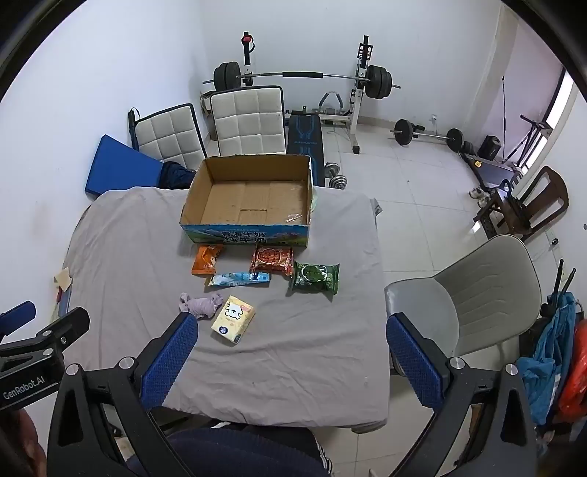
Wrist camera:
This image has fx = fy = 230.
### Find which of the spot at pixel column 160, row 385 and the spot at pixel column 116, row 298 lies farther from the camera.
the spot at pixel column 116, row 298

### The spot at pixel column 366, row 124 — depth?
2182 mm

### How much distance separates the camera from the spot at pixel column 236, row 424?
399 mm

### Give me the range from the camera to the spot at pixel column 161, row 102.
1122 mm

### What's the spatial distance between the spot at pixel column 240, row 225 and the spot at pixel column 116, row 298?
467 mm

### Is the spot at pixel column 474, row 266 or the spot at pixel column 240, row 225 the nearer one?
the spot at pixel column 240, row 225

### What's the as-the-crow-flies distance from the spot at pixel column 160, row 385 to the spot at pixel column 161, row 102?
1715 mm

